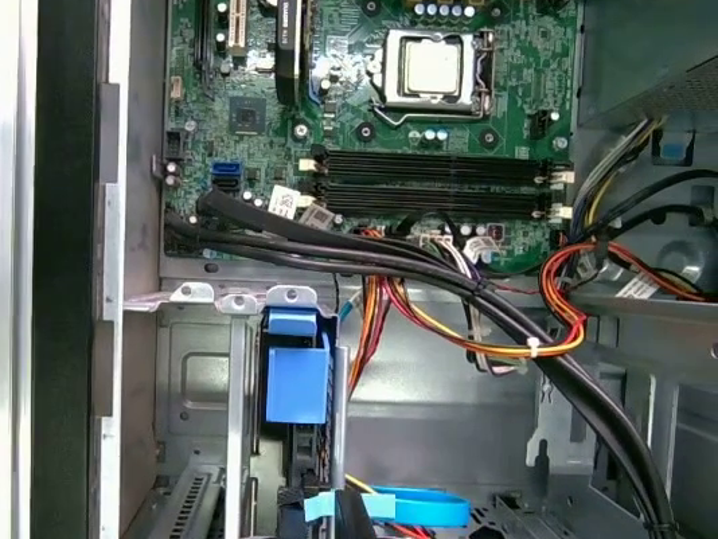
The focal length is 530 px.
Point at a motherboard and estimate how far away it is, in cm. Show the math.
Position in the image: (343, 100)
Edges: (166, 102), (570, 123)
Size in pixels = √((570 - 166)² + (123 - 102)²) = 405 px
Real size ≈ 24.4 cm
Depth = focal length × real size / size in pixels = 530 × 24.4 / 405 = 31.9 cm
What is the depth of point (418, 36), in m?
0.31
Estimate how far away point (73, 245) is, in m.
0.16
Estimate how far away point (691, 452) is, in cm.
27.5
